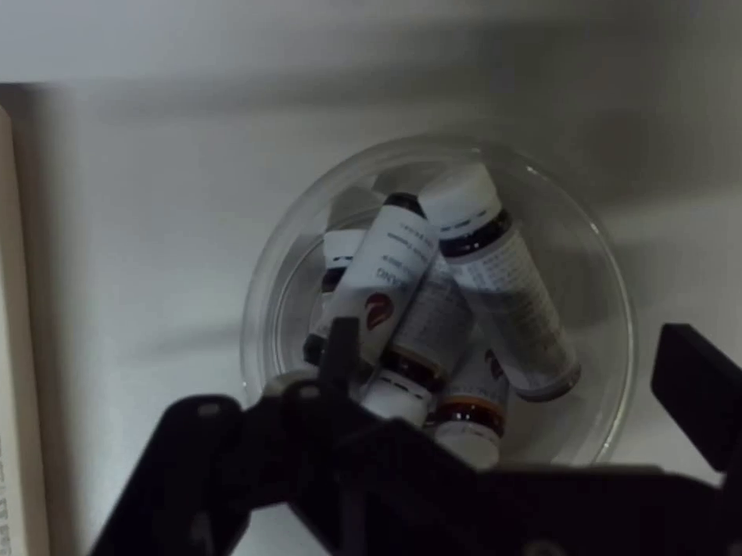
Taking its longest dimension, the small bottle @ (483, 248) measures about 0.08 metres.
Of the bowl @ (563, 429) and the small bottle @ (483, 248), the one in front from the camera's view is the small bottle.
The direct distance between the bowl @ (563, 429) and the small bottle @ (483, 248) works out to 0.10 metres.
